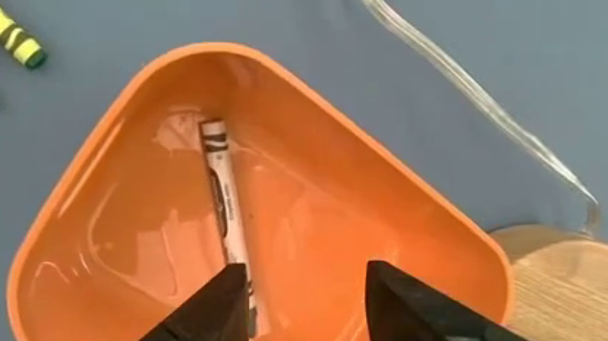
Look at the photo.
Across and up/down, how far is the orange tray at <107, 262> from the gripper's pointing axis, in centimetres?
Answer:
left 6.9 centimetres, down 2.6 centimetres
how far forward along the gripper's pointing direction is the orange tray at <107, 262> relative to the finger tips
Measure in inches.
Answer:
2.7 inches
